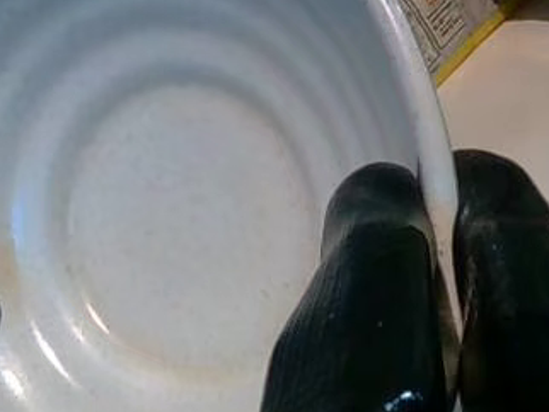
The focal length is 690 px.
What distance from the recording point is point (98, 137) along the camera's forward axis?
6.41 inches

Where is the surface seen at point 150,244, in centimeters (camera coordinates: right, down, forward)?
(-2.6, 0.8, 15.8)

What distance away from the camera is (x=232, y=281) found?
14.6 centimetres

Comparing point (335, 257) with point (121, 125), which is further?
point (121, 125)

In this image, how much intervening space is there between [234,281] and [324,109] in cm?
4.3

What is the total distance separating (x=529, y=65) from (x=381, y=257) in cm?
25.9

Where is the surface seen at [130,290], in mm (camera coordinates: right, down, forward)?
(-31, 18, 162)

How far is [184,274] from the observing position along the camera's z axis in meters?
0.15

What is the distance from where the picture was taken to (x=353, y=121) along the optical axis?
11.6 centimetres

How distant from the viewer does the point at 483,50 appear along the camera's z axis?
337mm

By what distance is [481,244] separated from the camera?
0.237 feet

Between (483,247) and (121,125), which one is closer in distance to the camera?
(483,247)

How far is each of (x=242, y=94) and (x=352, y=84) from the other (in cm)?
3.3

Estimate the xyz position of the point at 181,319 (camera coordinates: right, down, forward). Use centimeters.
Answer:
(-1.9, 2.4, 15.5)

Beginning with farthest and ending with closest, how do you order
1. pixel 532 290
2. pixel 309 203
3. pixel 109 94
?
pixel 109 94, pixel 309 203, pixel 532 290

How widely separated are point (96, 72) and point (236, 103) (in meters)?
0.04

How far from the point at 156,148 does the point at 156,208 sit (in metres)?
0.01

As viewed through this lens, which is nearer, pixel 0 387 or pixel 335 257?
pixel 335 257

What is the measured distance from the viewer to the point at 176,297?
0.15m

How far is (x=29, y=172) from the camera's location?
17.2 cm

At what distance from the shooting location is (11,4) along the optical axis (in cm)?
15.5

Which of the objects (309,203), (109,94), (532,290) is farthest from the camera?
(109,94)
